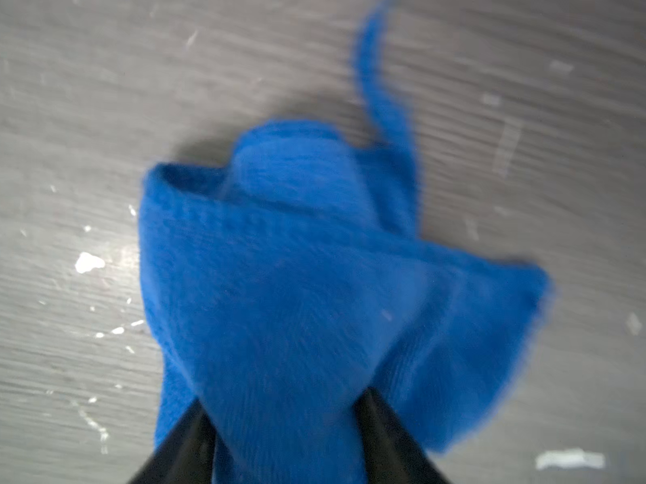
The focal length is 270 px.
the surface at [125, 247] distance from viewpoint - 9.4cm.
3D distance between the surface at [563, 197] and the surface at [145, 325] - 16.1cm.
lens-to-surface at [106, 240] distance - 9.3cm.
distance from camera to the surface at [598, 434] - 13.4cm.
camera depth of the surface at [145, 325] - 10.4cm.
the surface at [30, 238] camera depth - 9.1cm.
